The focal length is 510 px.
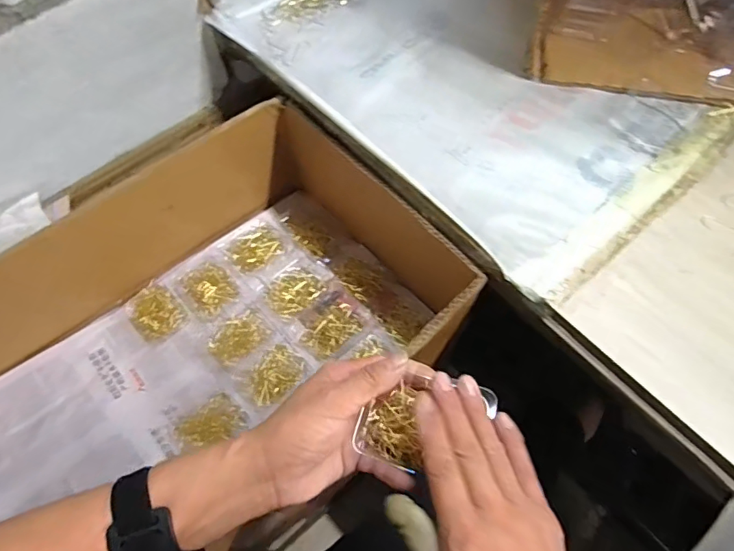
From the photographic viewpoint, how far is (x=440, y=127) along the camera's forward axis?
53.1 centimetres

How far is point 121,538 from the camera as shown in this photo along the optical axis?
0.290 m

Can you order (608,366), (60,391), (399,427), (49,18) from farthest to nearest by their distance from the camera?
(60,391) → (49,18) → (608,366) → (399,427)

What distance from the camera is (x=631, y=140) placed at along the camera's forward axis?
52.2 centimetres

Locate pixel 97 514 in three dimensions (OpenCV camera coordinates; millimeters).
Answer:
(-155, 137, 293)

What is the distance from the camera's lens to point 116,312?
2.039 ft

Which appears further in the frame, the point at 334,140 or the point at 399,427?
the point at 334,140

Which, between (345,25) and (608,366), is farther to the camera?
(345,25)

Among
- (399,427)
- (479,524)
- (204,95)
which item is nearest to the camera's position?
(479,524)

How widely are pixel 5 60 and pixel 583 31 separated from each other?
60.8 cm

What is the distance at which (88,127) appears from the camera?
23.57 inches

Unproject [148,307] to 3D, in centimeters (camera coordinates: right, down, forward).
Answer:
(-26.6, 3.9, 62.0)

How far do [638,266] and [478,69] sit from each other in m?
0.272

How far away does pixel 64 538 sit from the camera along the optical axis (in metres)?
0.285

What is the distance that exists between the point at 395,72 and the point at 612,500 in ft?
3.053

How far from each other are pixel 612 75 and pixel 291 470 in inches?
20.50

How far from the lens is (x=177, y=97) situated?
64.8cm

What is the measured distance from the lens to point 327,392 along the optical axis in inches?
12.65

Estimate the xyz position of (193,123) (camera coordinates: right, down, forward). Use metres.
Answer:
(-0.225, -0.197, 0.661)

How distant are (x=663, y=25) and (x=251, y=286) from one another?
1.929ft

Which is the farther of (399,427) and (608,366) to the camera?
(608,366)

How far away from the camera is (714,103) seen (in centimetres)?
54.2

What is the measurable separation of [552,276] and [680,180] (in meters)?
0.178
